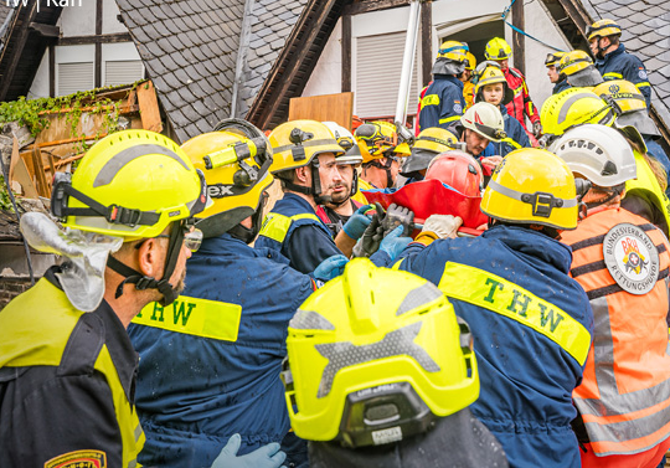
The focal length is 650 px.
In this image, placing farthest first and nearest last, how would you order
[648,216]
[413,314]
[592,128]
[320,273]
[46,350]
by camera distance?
[648,216] > [592,128] > [320,273] > [46,350] > [413,314]

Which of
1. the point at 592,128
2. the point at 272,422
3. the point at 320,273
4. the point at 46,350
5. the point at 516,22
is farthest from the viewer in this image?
the point at 516,22

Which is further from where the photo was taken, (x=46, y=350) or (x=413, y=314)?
(x=46, y=350)

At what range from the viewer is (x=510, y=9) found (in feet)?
32.5

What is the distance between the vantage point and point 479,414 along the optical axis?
2.75m

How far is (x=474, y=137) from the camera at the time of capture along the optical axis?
6.68 m

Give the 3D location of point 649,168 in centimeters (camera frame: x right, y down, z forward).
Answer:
(232, -49, 481)

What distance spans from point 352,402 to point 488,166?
15.5ft

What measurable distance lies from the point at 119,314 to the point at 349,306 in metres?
1.07

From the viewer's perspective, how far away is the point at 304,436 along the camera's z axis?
161 cm

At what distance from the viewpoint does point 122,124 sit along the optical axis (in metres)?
11.3

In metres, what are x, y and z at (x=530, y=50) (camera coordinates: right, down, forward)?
(2.99, -2.81, 9.94)

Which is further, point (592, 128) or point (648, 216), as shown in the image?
point (648, 216)

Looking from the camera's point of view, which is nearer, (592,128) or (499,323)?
(499,323)

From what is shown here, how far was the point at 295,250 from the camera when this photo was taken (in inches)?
163

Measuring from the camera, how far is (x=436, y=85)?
831 cm

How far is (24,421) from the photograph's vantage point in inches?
71.7

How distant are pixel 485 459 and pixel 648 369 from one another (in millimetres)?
2220

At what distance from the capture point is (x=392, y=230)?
12.5ft

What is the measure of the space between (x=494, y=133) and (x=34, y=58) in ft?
35.9

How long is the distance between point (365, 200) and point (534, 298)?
3.80 m

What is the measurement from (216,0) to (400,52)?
14.4 feet

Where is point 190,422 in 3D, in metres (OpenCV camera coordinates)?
(-0.60, 0.79, 2.70)
